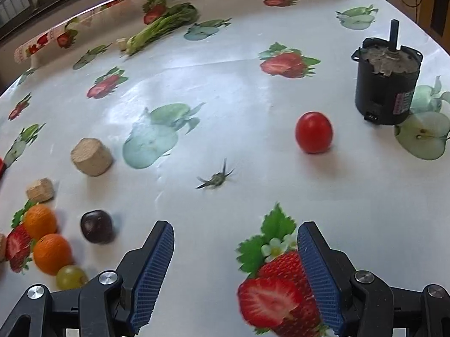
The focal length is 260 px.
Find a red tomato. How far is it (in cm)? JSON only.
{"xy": [313, 127], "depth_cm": 19.0}
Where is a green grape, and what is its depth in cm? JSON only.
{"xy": [69, 277], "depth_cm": 14.9}
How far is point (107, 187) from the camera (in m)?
0.224
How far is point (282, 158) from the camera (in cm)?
21.2
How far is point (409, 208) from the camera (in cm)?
16.0
